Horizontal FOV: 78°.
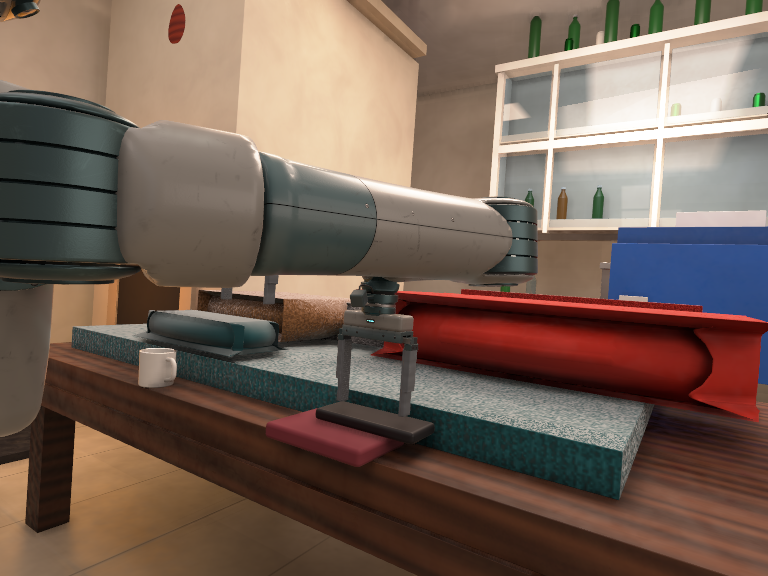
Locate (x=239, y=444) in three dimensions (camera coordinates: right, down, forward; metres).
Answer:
(-0.301, 0.326, 0.985)

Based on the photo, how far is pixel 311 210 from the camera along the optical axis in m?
0.361

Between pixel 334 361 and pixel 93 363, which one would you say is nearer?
pixel 334 361

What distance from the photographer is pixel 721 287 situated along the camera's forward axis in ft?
6.743

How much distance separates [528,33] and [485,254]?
4.100m

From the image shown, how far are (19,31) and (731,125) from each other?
4425 mm

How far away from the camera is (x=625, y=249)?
2.263 metres

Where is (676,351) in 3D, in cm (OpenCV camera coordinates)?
(61.9, 13.4, 100.2)

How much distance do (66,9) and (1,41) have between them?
497 mm

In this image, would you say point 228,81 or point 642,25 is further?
point 642,25

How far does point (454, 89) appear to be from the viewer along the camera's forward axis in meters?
5.079

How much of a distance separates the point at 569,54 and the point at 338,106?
69.18 inches

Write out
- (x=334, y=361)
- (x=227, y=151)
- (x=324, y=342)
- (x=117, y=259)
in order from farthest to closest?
(x=324, y=342) > (x=334, y=361) > (x=227, y=151) > (x=117, y=259)

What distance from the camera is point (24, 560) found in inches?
57.65

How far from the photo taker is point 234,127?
239.2 centimetres

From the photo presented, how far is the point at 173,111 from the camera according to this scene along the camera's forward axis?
2683 mm

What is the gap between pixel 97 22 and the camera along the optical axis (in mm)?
3305

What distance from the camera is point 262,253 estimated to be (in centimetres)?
35.0

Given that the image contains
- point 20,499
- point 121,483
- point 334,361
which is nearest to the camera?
point 334,361

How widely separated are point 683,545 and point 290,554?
134.1cm

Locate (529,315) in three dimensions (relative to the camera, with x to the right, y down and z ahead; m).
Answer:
(0.359, 0.068, 1.167)

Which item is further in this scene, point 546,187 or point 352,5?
point 546,187

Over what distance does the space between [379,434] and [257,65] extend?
2258 millimetres
